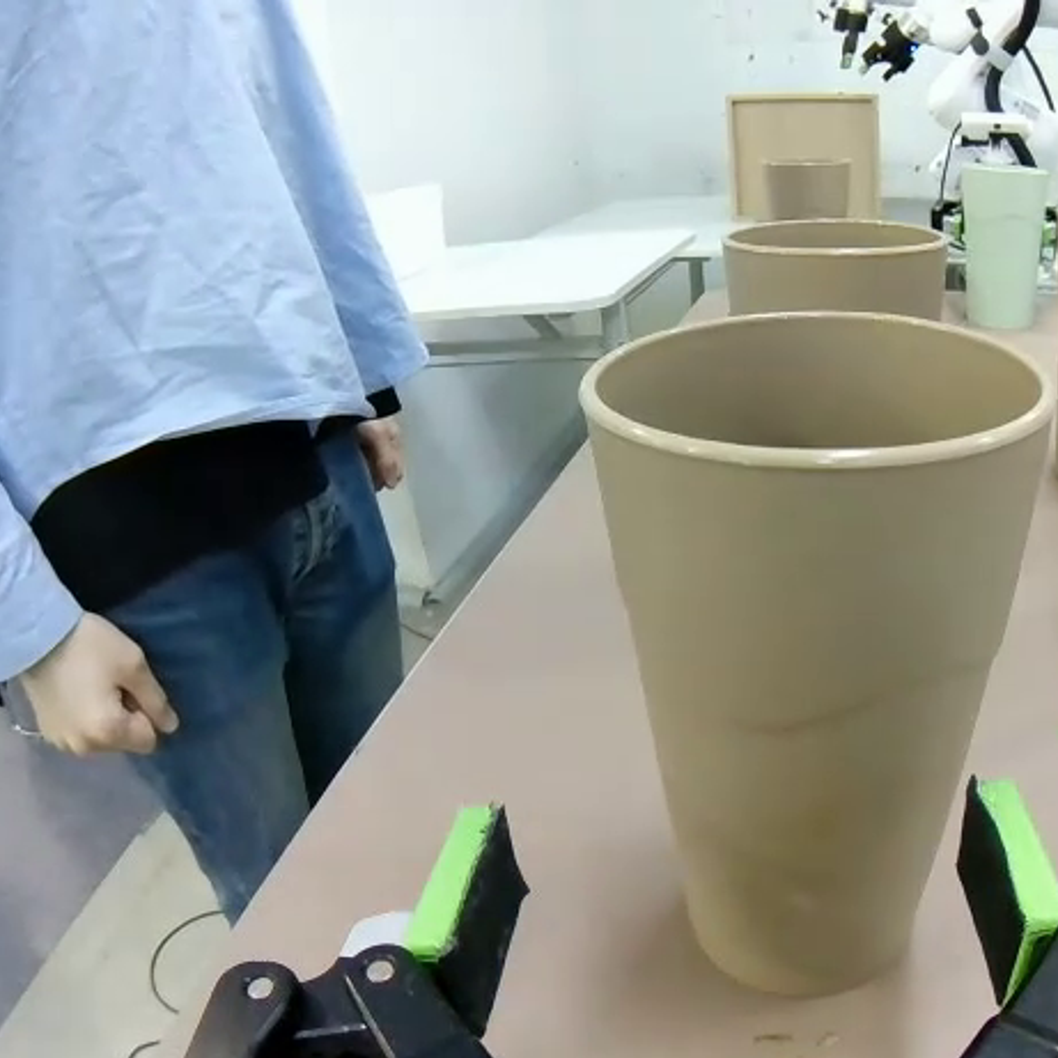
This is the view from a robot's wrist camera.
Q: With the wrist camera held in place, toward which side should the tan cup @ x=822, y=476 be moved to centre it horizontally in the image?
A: left
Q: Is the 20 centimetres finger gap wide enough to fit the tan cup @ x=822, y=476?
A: yes
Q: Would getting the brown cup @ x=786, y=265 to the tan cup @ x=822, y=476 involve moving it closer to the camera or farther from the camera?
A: closer
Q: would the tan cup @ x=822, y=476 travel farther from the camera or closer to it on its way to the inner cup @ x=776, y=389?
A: farther
